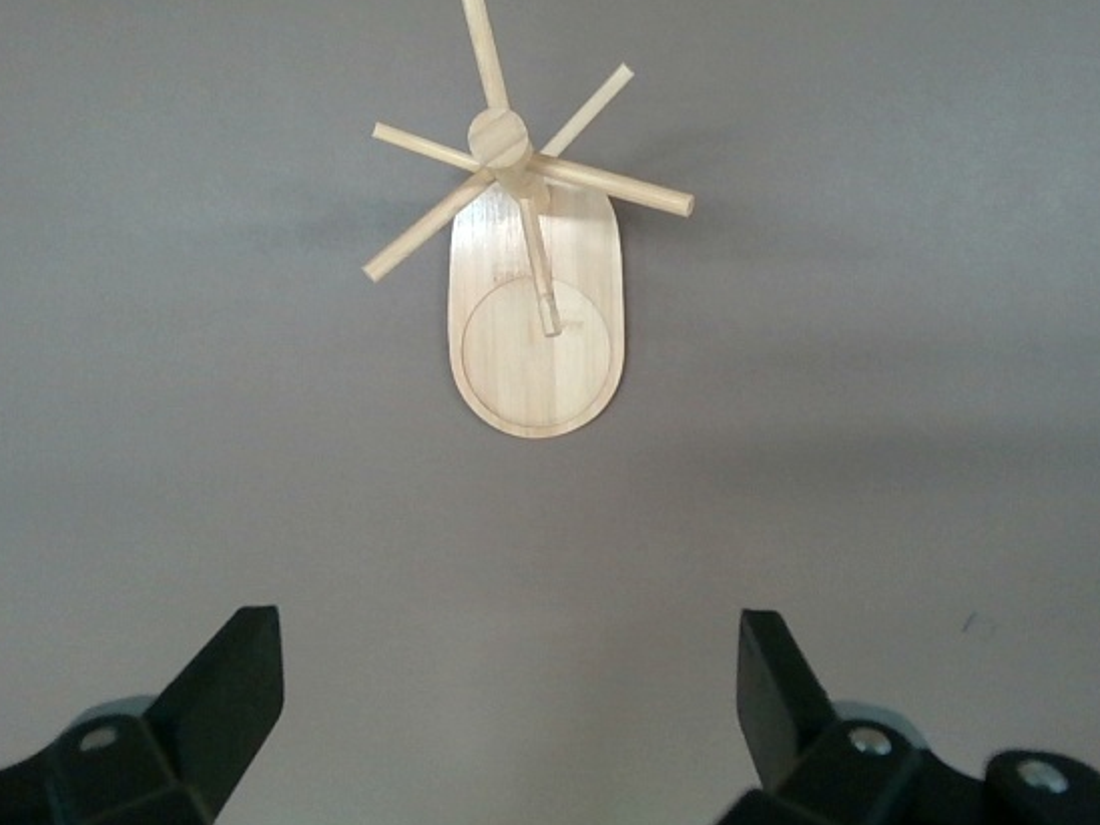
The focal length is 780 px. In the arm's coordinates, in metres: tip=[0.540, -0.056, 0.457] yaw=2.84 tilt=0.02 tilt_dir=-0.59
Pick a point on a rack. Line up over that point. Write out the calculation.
Rack: at (534, 255)
Going straight down, the gripper lands at: (558, 394)
Offset right in the image ≈ -0.008 m
Offset up in the image ≈ 0.099 m
Image right, in the arm's axes = (cos(yaw), sin(yaw)) = (cos(2.84), sin(2.84)) = (-0.955, 0.297)
Image up, in the arm's axes = (-sin(yaw), cos(yaw)) = (-0.297, -0.955)
Move = offset right × image right + offset up × image up = -0.008 × (-0.955, 0.297) + 0.099 × (-0.297, -0.955) = (-0.022, -0.097) m
Target = tip + move = (0.540, -0.056) + (-0.022, -0.097) = (0.518, -0.153) m
Distance to move = √((-0.022)² + (-0.097)²) = 0.099 m
Lined up already (within 0.02 m)? 0.099 ≥ 0.02, so no
